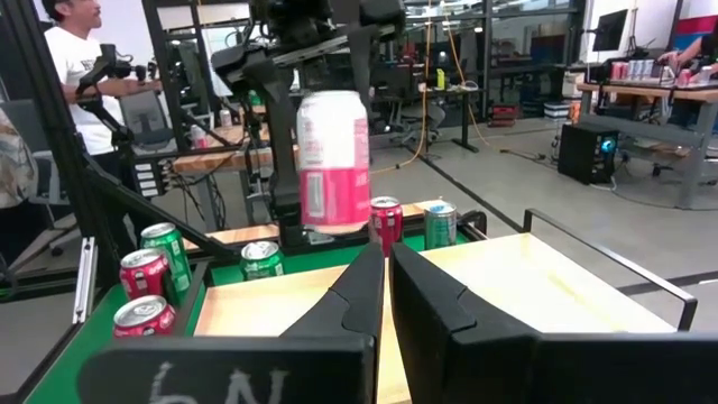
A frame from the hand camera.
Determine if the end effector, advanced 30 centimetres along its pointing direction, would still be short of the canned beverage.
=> no
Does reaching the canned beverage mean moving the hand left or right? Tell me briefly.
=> For alignment with the canned beverage, the direction of travel is left.
